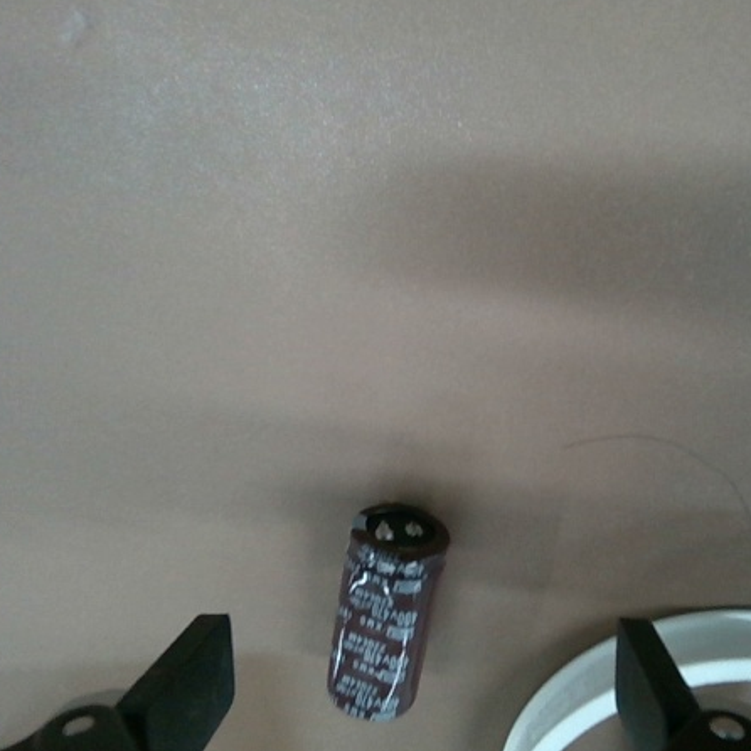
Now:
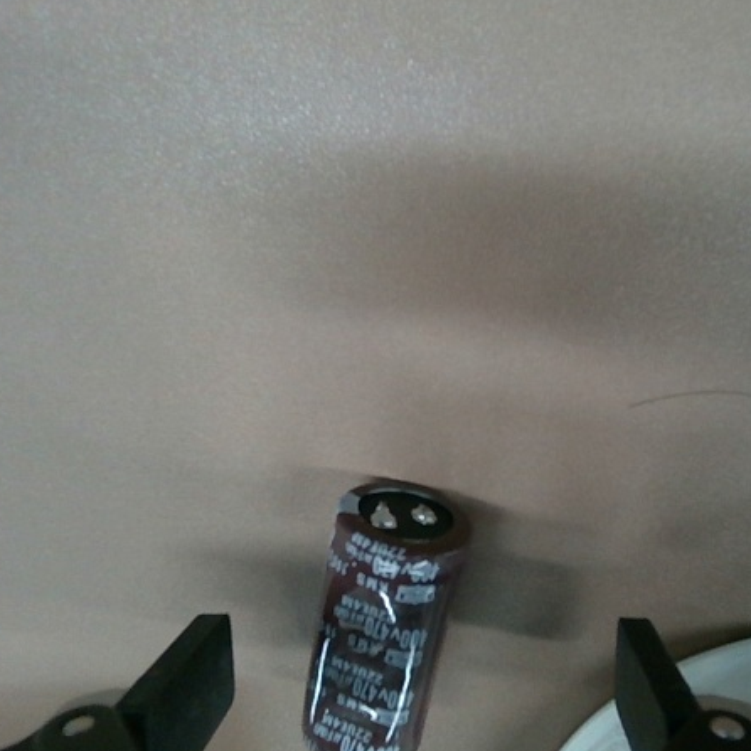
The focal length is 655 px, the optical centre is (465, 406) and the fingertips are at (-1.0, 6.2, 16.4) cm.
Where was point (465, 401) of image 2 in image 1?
[443, 445]
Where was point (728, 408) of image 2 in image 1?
[637, 448]
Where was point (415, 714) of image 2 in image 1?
[410, 674]
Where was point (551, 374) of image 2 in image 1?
[505, 425]
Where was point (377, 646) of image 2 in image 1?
[381, 624]
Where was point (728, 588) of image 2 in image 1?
[645, 580]
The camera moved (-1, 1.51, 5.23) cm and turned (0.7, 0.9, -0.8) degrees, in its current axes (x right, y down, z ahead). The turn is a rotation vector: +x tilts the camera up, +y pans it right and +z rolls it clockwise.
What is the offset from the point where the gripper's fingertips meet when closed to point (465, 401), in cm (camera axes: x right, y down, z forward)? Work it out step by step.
Match in image 1: (443, 445)
Lens distortion: small
With the camera's turn undone = (443, 445) rotated by (-0.7, -0.9, 0.8) degrees = (432, 453)
Shift in y = 453 - 401 = 52 px
Pixels from centre = 453 - 406 = 47 px
Depth = (focal length · move down - pixels from centre · move ahead) / shift = (655 · 1.51 - 47 · 5.23) / 52 = (989.05 - 245.81) / 52 = 743.24 / 52 = 14.3 cm
Right of the camera = (x - centre x) · depth / focal length = (465 - 465) · 14.3 / 655 = 0.0 cm
Down from the camera = (y - centre y) · depth / focal length = (401 - 406) · 14.3 / 655 = -0.1 cm
From the fingertips = (right, down, depth) - fingertips = (0.0, -0.1, 14.3) - (-1.0, 6.2, 16.4) = (1.0, -6.3, -2.1) cm
Is that point where the fingertips would close? no
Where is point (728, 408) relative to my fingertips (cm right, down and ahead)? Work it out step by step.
Match in image 1: (637, 448)
Lens distortion: small
With the camera's turn undone = (637, 448) rotated by (-0.7, -0.9, 0.8) degrees = (626, 458)
Shift in x = 626 - 728 = -102 px
Pixels from centre = 626 - 465 = 161 px
Depth = (focal length · move right - pixels from centre · move ahead) / shift = (655 · (-1) - 161 · 5.23) / (-102) = (-655 - 842.03) / (-102) = -1497.03 / (-102) = 14.7 cm
Right of the camera = (x - centre x) · depth / focal length = (728 - 465) · 14.7 / 655 = 5.9 cm
Down from the camera = (y - centre y) · depth / focal length = (408 - 406) · 14.7 / 655 = 0.0 cm
From the fingertips = (right, down, depth) - fingertips = (5.9, 0.0, 14.7) - (-1.0, 6.2, 16.4) = (6.9, -6.2, -1.7) cm
Is that point where the fingertips would close? no
